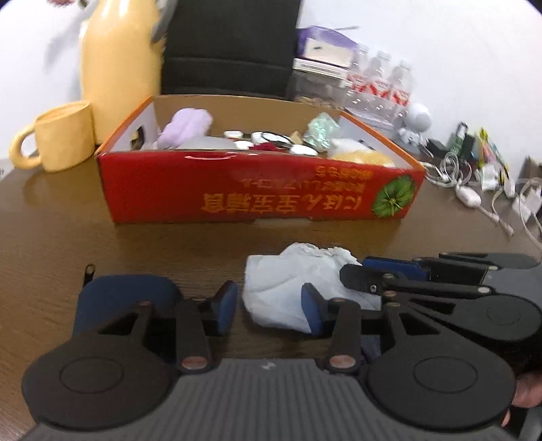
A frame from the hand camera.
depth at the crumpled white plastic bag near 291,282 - 16.1 cm.
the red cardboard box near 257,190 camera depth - 20.5 cm.
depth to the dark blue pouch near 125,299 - 12.0 cm.
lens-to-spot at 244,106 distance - 36.0 cm.
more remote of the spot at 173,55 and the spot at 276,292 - The spot at 173,55.
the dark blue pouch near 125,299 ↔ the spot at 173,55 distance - 45.9 cm.
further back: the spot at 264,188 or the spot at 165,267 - The spot at 264,188.
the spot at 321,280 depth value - 16.4 cm.
